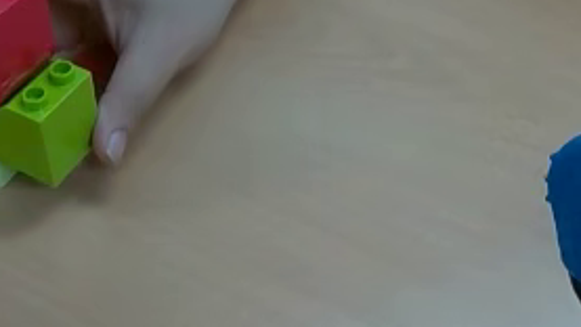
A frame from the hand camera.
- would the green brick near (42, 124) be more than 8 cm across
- no
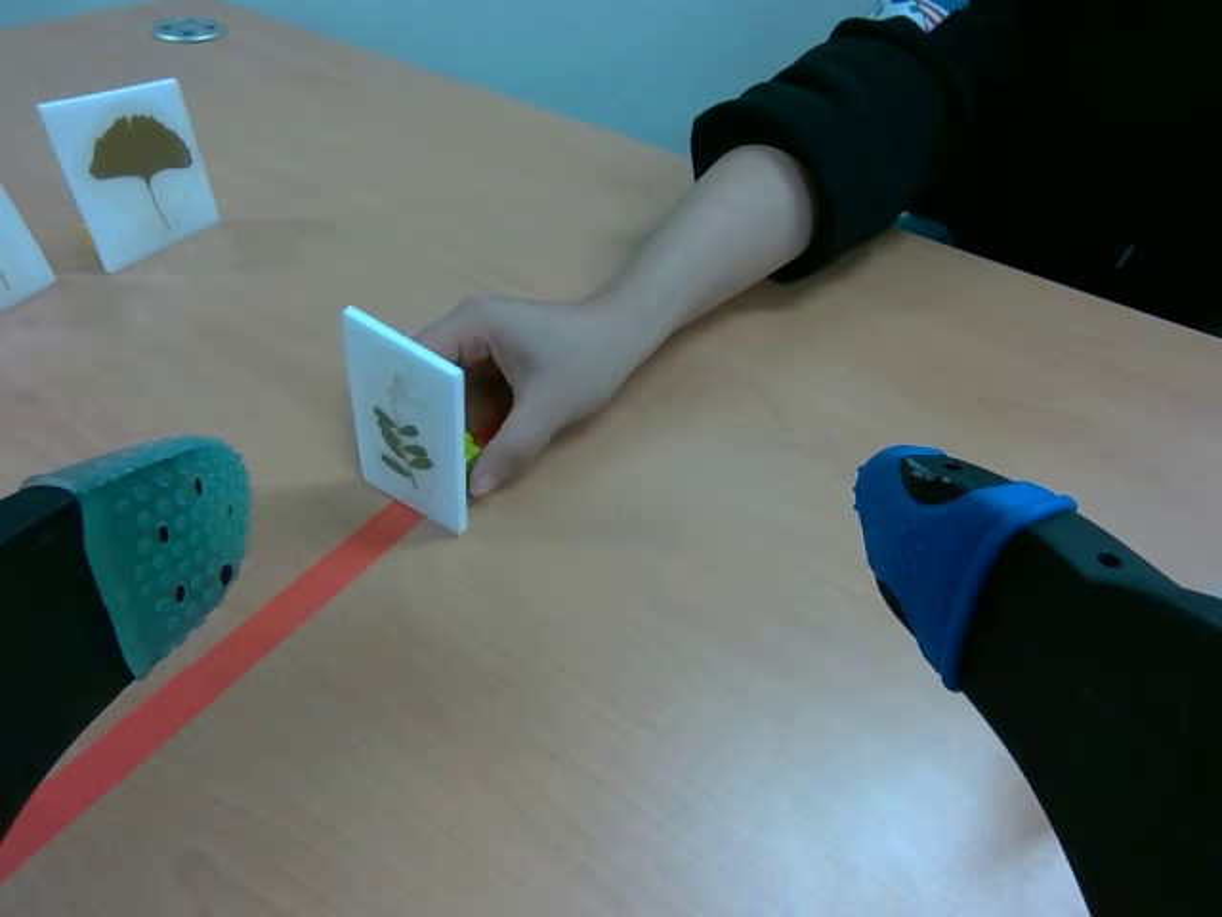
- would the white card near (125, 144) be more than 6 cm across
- yes
